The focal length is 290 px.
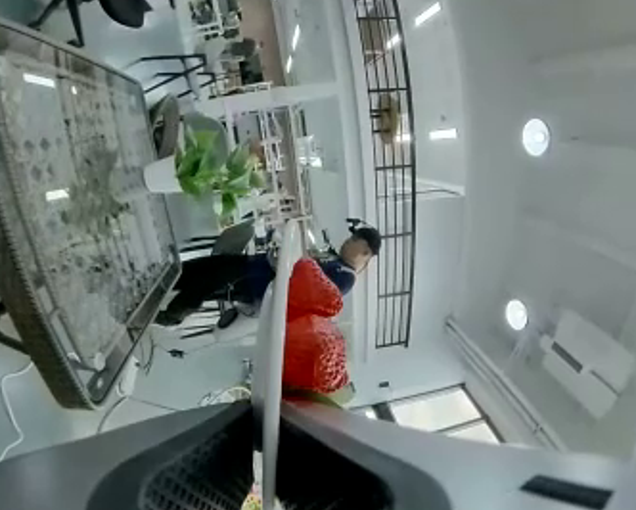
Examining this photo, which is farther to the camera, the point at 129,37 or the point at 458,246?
the point at 458,246

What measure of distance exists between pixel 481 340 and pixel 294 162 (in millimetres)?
5485

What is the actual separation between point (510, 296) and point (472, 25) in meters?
5.052

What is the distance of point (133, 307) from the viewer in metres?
0.552

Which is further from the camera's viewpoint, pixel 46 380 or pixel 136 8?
pixel 136 8

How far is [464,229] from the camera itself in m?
6.065

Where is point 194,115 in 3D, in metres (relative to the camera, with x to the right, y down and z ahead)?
(-0.742, -0.885, 1.592)

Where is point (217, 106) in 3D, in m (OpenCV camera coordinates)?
(-1.534, -2.421, 4.151)

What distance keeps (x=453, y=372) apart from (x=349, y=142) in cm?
527.6

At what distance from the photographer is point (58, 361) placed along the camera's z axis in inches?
11.10

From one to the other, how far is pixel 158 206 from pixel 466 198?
6.414m

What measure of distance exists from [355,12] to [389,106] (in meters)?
1.727

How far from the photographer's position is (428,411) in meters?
5.435

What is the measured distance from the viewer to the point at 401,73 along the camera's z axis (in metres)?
4.850

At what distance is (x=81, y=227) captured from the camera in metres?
0.399

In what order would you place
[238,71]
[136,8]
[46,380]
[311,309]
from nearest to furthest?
1. [311,309]
2. [46,380]
3. [136,8]
4. [238,71]

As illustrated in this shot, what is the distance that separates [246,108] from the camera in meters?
4.280

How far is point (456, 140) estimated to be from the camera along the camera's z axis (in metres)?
5.635

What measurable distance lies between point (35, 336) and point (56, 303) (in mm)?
56

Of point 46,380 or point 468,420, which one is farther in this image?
point 468,420

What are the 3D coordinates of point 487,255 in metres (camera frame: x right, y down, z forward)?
(3.512, 0.012, 5.793)

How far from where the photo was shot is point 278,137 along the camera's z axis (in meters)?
4.944

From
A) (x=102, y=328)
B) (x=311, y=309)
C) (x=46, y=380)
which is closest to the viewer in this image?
(x=311, y=309)
